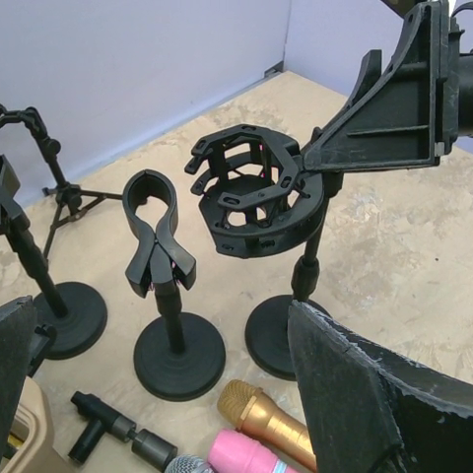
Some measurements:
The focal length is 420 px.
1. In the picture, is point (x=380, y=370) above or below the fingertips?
Below
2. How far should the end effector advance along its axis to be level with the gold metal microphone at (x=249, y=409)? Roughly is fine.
3 inches
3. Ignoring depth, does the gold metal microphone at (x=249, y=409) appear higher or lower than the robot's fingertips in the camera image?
Lower
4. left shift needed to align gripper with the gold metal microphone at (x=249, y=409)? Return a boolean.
False
